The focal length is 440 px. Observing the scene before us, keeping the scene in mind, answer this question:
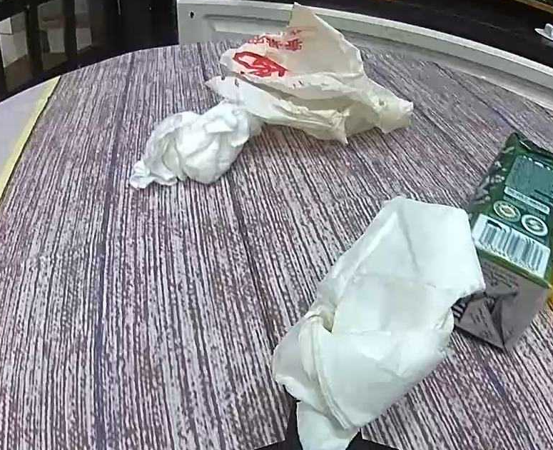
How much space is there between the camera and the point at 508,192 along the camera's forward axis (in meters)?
0.176

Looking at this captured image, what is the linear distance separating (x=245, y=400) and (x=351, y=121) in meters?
0.190

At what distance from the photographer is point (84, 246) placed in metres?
0.223

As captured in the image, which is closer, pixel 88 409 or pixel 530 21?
pixel 88 409

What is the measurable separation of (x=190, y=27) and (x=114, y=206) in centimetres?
63.1

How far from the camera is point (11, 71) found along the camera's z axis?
106.5 centimetres

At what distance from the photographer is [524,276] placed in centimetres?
14.3

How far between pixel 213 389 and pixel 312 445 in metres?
0.078

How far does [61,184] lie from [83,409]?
17.0 cm

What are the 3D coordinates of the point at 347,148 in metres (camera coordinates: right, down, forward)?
(0.048, -0.054, 0.298)

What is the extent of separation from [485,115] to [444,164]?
117 mm

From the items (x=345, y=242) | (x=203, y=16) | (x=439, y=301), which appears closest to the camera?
(x=439, y=301)

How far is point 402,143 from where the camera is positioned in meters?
0.307

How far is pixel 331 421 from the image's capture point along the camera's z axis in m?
0.090

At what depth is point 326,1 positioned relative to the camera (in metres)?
0.637

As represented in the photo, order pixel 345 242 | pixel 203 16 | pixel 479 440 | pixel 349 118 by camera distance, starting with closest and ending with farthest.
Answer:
1. pixel 479 440
2. pixel 345 242
3. pixel 349 118
4. pixel 203 16

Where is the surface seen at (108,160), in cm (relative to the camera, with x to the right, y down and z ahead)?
(-11.7, -4.8, 28.9)

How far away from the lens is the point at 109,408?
0.151 metres

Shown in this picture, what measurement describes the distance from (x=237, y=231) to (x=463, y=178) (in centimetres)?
15.5

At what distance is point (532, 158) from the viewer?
0.203 metres

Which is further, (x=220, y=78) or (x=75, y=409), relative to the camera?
(x=220, y=78)

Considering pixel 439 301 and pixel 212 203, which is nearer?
pixel 439 301

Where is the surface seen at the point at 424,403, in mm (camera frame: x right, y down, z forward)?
(57, 68, 152)
